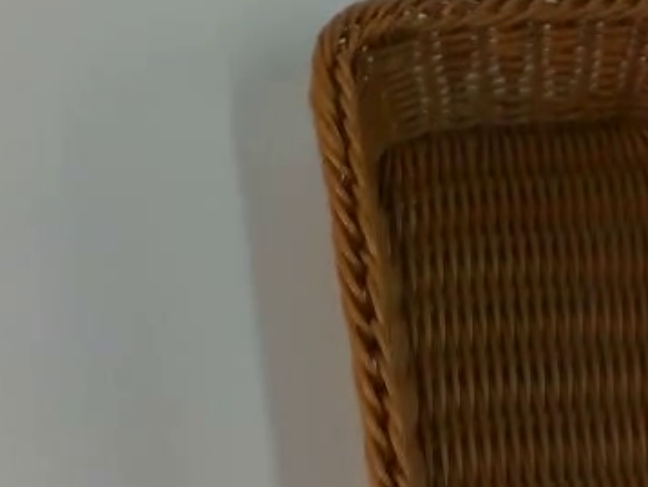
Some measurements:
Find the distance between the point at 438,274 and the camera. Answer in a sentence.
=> The point at 438,274 lies at roughly 42.3 cm from the camera.
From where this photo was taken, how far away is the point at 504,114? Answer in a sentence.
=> Looking through the camera, the point at 504,114 is about 44.8 cm away.
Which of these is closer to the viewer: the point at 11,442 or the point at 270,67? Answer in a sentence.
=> Of the point at 11,442 and the point at 270,67, nearest the camera position is the point at 11,442.
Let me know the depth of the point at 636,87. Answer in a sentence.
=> The camera sees the point at 636,87 at a depth of 44.6 cm.
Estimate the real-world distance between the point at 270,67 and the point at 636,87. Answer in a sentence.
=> A string stretched from the point at 270,67 to the point at 636,87 would measure 15.0 cm.
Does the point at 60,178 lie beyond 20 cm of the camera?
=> Yes.
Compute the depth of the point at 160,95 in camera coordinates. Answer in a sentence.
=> Looking through the camera, the point at 160,95 is about 46.0 cm away.
